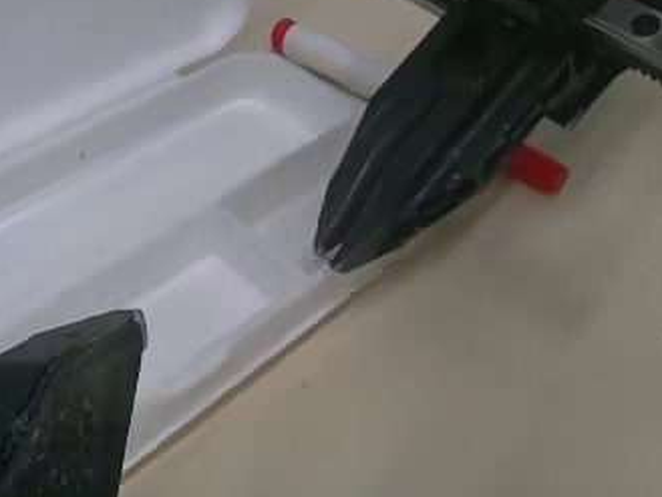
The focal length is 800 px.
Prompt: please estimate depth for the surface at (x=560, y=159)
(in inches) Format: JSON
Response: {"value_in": 10.7}

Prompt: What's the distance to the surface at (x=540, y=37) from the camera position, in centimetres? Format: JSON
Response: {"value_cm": 18.4}

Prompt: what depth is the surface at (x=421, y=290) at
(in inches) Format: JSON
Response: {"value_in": 8.8}

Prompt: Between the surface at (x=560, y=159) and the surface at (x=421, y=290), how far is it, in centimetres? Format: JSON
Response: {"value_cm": 8.3}

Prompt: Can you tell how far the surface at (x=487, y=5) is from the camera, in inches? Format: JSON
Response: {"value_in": 7.5}

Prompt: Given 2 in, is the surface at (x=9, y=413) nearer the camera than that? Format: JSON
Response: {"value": false}

